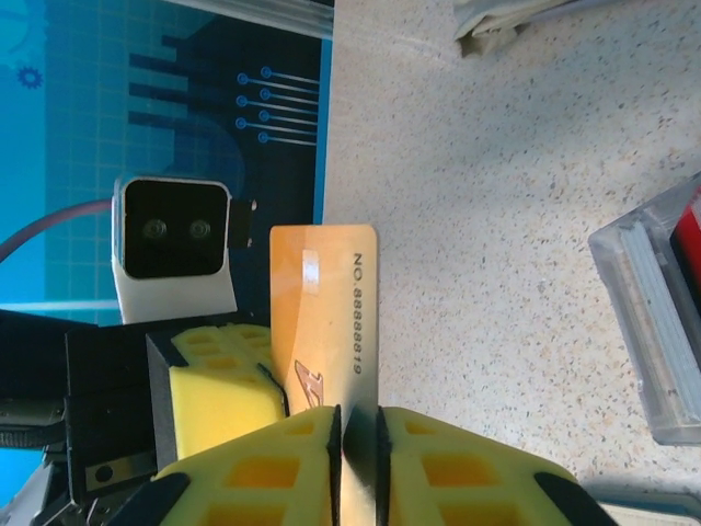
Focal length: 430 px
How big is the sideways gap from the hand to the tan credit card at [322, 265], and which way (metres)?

left 0.008 m

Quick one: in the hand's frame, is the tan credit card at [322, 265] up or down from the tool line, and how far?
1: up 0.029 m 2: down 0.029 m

1

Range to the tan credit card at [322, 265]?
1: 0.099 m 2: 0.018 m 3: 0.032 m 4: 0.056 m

1

